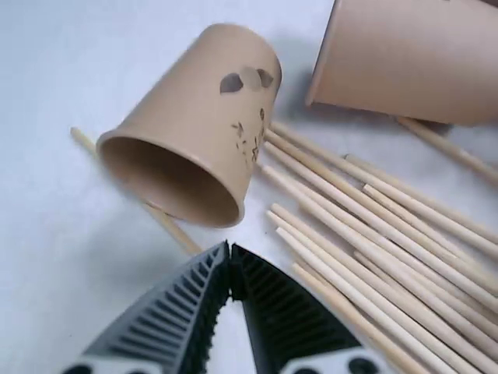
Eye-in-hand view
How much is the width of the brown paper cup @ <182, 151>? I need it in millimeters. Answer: I'd estimate 55 mm.
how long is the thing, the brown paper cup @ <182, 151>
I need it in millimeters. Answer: 92 mm or so.
